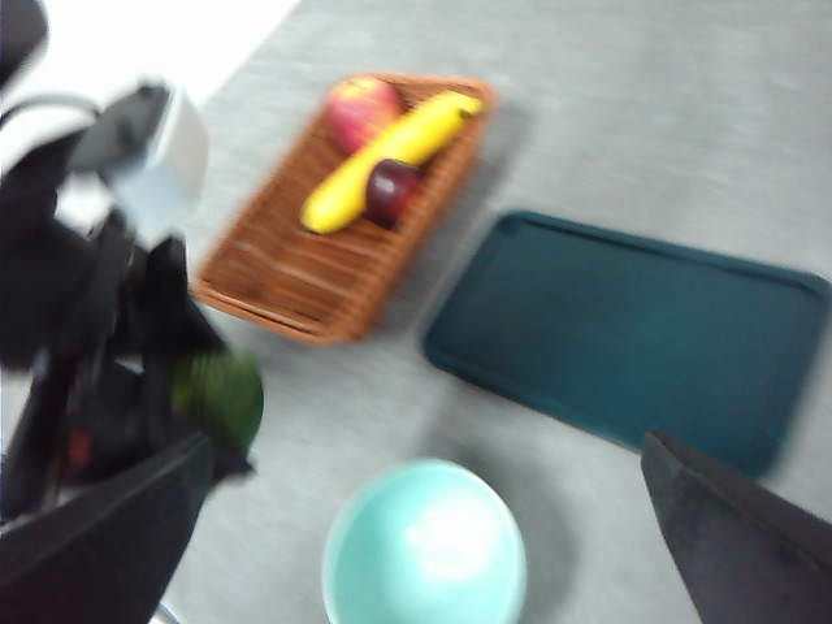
Work out how long the dark tray at pixel (619, 334) is.
1. 0.26 m
2. 0.38 m
1
Does a 0.03 m opening suffice to grasp the apple at pixel (362, 104) across its width?
1. No
2. Yes
1
Depth estimate for the apple at pixel (362, 104), please.
1. 0.30 m
2. 0.57 m
2
How far apart, point to point, are the dark tray at pixel (619, 334) and the basket at pixel (316, 289)?
1. 0.16 m
2. 0.28 m
3. 0.48 m
4. 0.09 m
2
